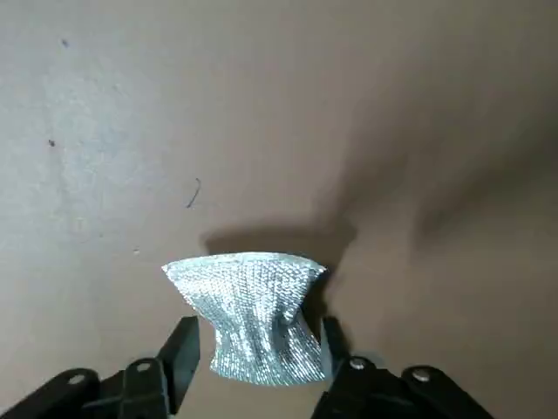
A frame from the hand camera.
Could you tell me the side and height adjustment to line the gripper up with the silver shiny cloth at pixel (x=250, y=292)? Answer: Shift 0.8 cm to the left and 0.4 cm up.
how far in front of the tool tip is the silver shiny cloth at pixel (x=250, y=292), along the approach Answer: 3.6 cm or so.
